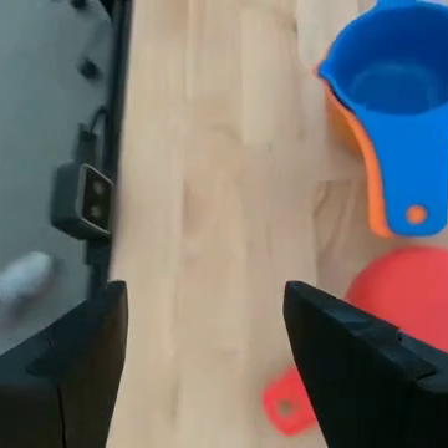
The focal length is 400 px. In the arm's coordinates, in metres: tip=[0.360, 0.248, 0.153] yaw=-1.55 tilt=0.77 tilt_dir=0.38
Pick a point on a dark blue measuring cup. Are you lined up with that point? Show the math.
Dark blue measuring cup: pixel (402, 67)
Spot straight below the gripper: (275, 340)
Gap right in the image ≈ 0.094 m
Gap up in the image ≈ 0.159 m
Image right, in the arm's axes = (cos(yaw), sin(yaw)) = (cos(-1.55), sin(-1.55)) = (0.021, -1.000)
Image up, in the arm's axes = (-sin(yaw), cos(yaw)) = (1.000, 0.021)
Move = gap right × image right + gap up × image up = 0.094 × (0.021, -1.000) + 0.159 × (1.000, 0.021) = (0.161, -0.091) m
Target = tip + move = (0.360, 0.248) + (0.161, -0.091) = (0.521, 0.157) m
Distance to move = √(0.161² + (-0.091)²) = 0.185 m
Lined up (within 0.02 m)? 0.185 ≥ 0.02, so no
